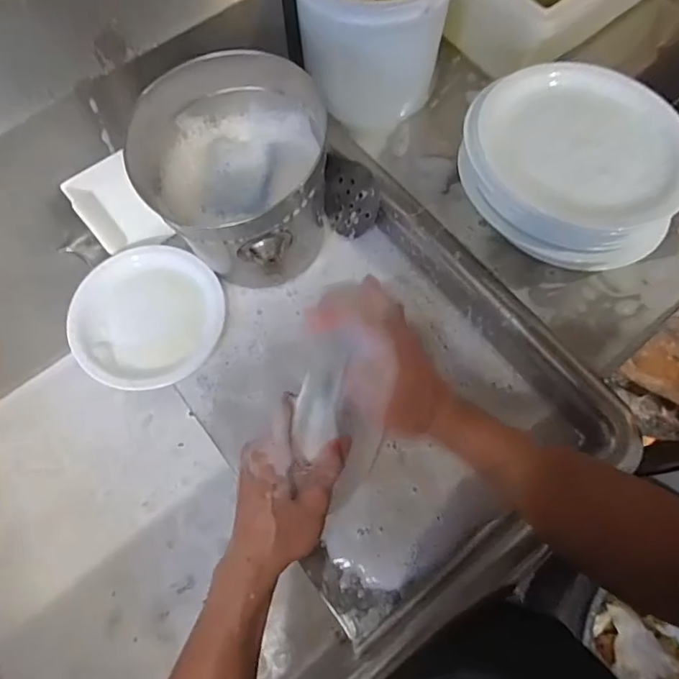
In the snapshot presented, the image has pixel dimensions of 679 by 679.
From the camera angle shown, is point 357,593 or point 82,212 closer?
point 357,593

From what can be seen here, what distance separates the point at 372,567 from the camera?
21.66 inches

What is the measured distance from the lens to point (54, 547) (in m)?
0.758

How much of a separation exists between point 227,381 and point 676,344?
76.3 cm

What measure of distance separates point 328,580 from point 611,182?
0.519 meters

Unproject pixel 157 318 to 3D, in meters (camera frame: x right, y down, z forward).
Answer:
(-0.228, -0.027, 0.639)

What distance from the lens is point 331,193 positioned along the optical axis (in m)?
0.685

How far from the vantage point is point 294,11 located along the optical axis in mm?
628

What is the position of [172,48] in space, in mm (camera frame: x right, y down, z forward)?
(-187, -326, 573)

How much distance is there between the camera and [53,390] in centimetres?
83.8

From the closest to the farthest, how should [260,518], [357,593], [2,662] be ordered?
[260,518], [357,593], [2,662]

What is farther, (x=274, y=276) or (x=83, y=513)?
(x=83, y=513)

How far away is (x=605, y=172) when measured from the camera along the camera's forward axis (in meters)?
0.549

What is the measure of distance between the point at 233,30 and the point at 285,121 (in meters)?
0.121

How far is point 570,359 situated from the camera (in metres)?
0.571

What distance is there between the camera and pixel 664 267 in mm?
611

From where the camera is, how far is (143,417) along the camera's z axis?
0.829 m

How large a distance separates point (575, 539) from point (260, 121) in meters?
0.534

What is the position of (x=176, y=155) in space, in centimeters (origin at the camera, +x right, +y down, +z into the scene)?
(-18.8, -21.2, 58.9)

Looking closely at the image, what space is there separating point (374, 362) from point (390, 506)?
25.2 centimetres

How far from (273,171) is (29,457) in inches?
23.95

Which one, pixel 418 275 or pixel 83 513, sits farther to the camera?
pixel 83 513

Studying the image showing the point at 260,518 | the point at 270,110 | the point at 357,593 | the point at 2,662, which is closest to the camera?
the point at 260,518
